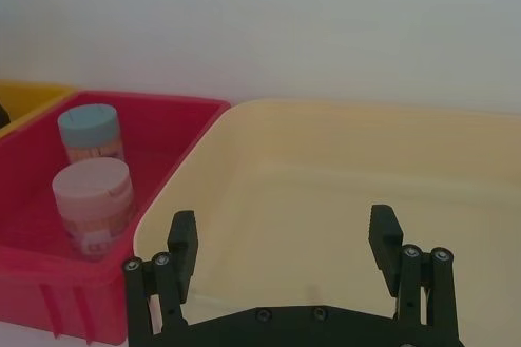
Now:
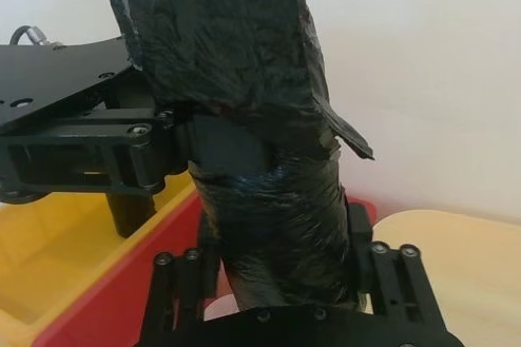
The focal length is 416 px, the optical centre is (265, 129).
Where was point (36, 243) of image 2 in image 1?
out of view
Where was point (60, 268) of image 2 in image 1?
out of view
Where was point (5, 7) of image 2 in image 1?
out of view
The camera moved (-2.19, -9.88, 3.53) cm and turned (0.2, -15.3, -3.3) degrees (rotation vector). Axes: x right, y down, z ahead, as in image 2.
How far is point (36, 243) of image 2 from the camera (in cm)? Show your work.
Match in image 1: out of view, so can't triangulate
Depth by eye: about 45.8 cm
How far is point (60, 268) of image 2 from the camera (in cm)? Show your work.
Match in image 1: out of view, so can't triangulate
Depth by eye: about 43.6 cm
